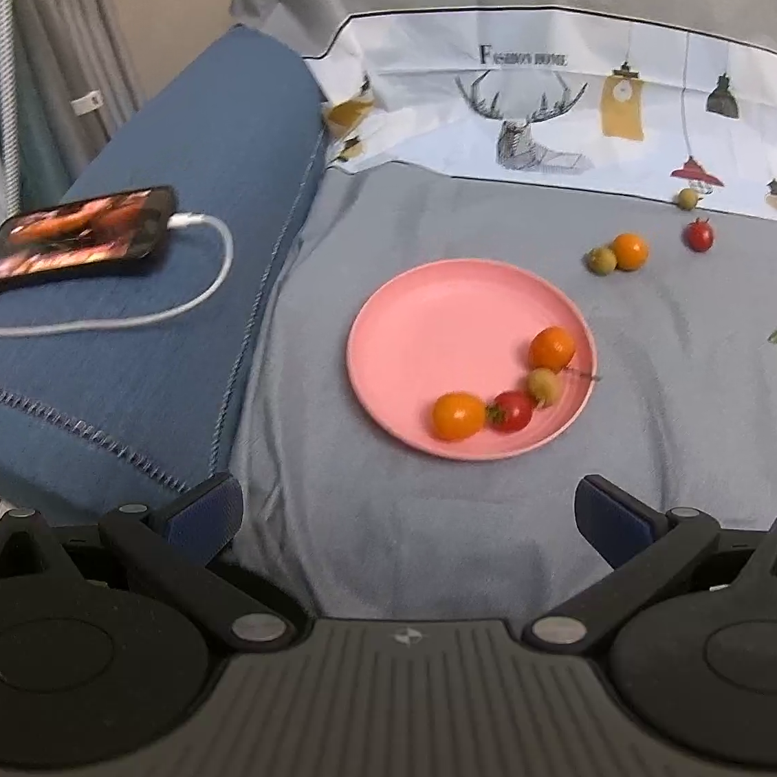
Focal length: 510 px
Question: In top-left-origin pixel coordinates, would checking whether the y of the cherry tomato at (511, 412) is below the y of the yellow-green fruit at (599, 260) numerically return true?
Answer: no

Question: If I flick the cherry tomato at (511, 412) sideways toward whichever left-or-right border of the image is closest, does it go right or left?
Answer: right

